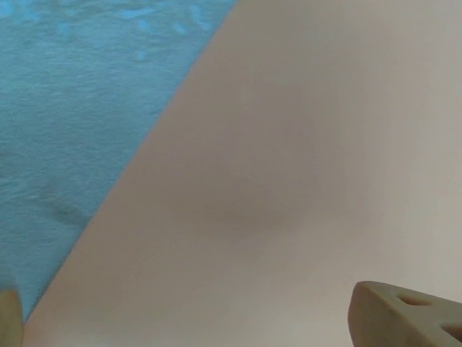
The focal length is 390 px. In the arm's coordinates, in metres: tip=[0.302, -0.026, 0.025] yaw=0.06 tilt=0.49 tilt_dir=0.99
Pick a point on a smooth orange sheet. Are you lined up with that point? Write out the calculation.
Smooth orange sheet: at (324, 153)
Going straight down, the gripper lands at: (169, 284)
Offset right in the image: about 0.046 m
Offset up in the image: about 0.035 m
Image right, in the arm's axes = (cos(yaw), sin(yaw)) = (cos(0.06), sin(0.06)) = (0.998, 0.060)
Image up, in the arm's axes = (-sin(yaw), cos(yaw)) = (-0.060, 0.998)
Move = offset right * image right + offset up * image up = 0.046 * (0.998, 0.060) + 0.035 * (-0.060, 0.998) = (0.044, 0.038) m
New position = tip + move = (0.302, -0.026) + (0.044, 0.038) = (0.346, 0.012) m
Length of the move = sqrt(0.044^2 + 0.038^2) = 0.058 m
Lined up (within 0.02 m)? 0.058 >= 0.02, so no
